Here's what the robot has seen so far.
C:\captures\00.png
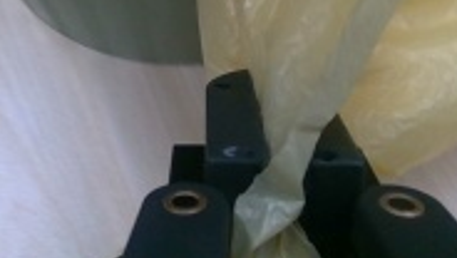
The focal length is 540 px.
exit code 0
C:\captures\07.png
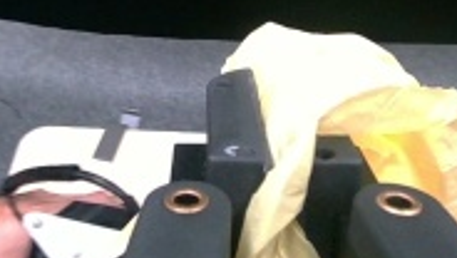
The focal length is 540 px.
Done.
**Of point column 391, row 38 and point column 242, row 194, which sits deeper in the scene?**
point column 391, row 38

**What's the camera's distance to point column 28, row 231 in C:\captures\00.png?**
172 millimetres

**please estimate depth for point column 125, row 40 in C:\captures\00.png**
180 millimetres

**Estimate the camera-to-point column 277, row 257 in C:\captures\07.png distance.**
83 millimetres

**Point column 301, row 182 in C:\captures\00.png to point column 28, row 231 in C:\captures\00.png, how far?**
120 millimetres

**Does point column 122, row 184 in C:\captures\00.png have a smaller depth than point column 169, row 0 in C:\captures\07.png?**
yes

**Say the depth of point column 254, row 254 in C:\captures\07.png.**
81 millimetres

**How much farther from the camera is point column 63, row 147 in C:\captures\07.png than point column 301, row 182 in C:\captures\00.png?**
430 millimetres

